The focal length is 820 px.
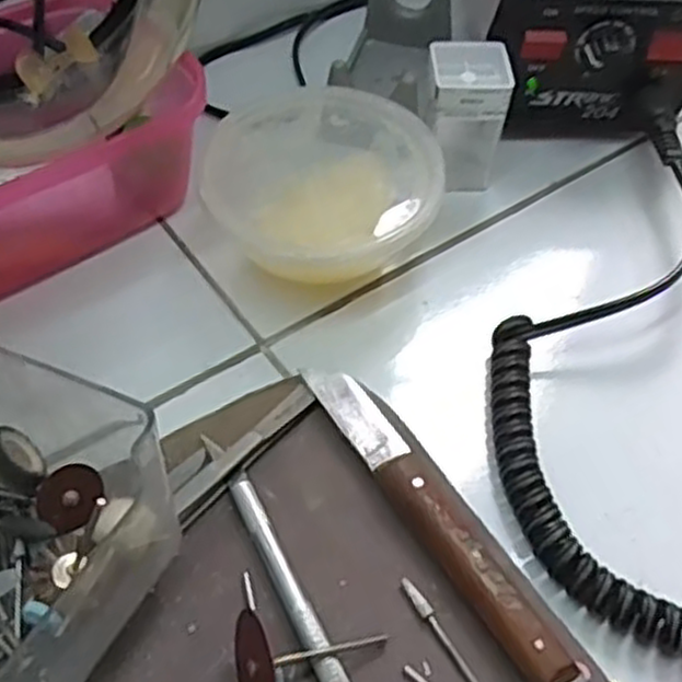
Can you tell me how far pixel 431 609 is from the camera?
0.900 ft

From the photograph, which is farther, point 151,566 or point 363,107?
point 363,107

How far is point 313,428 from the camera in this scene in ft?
1.029

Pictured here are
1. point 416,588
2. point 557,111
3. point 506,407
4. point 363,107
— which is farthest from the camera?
point 557,111

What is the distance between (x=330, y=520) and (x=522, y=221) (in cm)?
17.5

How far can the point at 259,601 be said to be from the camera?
10.82 inches

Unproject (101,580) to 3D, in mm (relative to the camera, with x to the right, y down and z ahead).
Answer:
(-74, 74, 257)

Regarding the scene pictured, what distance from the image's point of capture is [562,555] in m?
0.283

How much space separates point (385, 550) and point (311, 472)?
0.040 meters

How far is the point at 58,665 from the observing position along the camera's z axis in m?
0.244

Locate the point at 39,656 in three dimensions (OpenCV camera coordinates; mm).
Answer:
(-88, 92, 242)

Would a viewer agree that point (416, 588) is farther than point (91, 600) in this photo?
Yes

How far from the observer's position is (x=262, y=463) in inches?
12.05

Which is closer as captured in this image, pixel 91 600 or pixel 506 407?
pixel 91 600

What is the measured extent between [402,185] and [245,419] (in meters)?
0.123

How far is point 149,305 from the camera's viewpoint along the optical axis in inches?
13.99

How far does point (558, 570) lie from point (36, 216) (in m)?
0.242

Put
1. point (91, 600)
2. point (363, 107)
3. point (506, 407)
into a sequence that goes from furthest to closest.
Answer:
point (363, 107) > point (506, 407) > point (91, 600)

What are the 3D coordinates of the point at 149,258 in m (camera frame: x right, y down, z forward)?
(-0.085, -0.037, 0.366)

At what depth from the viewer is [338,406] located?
0.315 metres

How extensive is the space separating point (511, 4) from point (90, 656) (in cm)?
31.8

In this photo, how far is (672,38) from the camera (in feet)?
1.242

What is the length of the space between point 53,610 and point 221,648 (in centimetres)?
5.5
